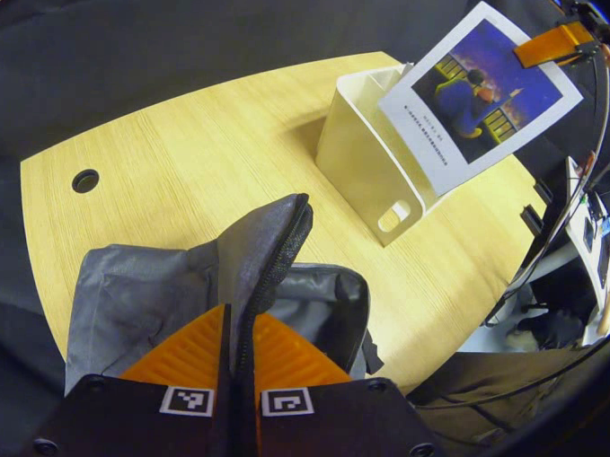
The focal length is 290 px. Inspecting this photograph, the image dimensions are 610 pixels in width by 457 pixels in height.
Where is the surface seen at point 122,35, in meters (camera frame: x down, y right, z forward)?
(-0.356, -0.273, 0.291)

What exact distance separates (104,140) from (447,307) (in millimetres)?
763

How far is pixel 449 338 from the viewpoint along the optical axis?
0.453 meters

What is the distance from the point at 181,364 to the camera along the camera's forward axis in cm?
8.5

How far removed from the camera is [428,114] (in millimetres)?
339

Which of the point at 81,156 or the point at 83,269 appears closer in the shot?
the point at 83,269

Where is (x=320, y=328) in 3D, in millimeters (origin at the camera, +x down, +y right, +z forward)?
(145, 26, 352)

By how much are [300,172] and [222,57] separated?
33.0 cm

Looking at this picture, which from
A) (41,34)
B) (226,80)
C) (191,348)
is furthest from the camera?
(226,80)

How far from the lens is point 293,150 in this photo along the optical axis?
541 millimetres

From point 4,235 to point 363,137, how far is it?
0.848 metres

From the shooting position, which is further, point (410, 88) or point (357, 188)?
point (357, 188)

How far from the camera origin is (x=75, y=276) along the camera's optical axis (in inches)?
13.06

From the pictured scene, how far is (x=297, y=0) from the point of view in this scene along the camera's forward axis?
430 mm

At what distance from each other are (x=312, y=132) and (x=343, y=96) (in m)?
0.205

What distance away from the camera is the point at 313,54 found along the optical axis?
0.653 m

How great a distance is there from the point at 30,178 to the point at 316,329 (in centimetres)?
60.6

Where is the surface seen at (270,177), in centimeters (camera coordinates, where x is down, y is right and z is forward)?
(-10.3, -5.9, 50.1)

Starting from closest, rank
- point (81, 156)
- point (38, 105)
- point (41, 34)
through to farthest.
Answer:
1. point (41, 34)
2. point (38, 105)
3. point (81, 156)

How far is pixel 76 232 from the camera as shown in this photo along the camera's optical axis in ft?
1.183

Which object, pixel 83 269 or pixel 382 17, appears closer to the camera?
pixel 83 269

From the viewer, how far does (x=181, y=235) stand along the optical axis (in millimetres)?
413

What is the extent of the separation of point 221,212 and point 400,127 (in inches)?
12.39
